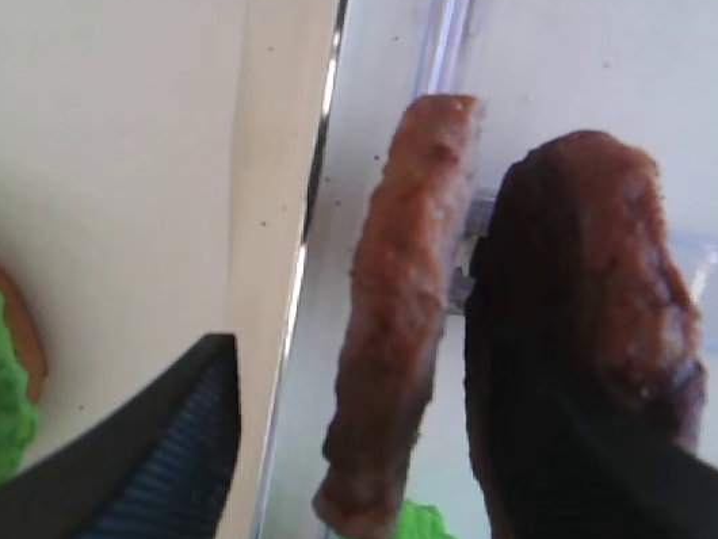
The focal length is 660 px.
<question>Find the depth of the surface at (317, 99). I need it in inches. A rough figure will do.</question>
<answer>7 inches</answer>
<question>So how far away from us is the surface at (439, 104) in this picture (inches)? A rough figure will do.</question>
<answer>5 inches</answer>
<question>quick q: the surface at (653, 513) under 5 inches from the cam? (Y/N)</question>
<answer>Y</answer>
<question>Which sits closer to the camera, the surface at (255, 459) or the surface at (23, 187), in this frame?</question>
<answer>the surface at (23, 187)</answer>
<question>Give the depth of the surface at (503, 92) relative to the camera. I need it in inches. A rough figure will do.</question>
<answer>7 inches</answer>
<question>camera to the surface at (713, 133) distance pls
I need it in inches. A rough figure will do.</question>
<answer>7 inches</answer>
